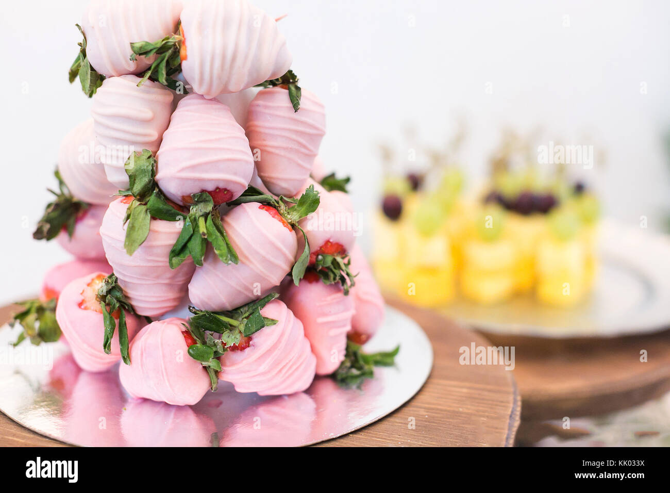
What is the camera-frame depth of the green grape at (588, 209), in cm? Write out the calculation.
Edge pixels: (588, 192), (588, 223)
Real size across the view ≈ 3.3 cm
Size in pixels = 223 - 192 = 31 px
Focal length ≈ 760 px
Depth = focal length × real size / size in pixels = 760 × 3.3 / 31 = 80.9 cm
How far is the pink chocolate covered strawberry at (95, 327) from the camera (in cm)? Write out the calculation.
Edge pixels: (71, 281), (120, 359)
Real size across the view ≈ 4.6 cm
Size in pixels = √((120 - 71)² + (359 - 281)²) = 92 px
Depth = focal length × real size / size in pixels = 760 × 4.6 / 92 = 38.0 cm
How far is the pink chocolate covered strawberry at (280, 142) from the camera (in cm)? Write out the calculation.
Edge pixels: (285, 89), (286, 197)
Real size across the view ≈ 5.2 cm
Size in pixels = √((286 - 285)² + (197 - 89)²) = 108 px
Depth = focal length × real size / size in pixels = 760 × 5.2 / 108 = 36.6 cm
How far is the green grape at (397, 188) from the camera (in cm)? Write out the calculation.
Edge pixels: (383, 187), (415, 187)
Real size across the view ≈ 3.8 cm
Size in pixels = 415 - 383 = 32 px
Depth = focal length × real size / size in pixels = 760 × 3.8 / 32 = 90.2 cm
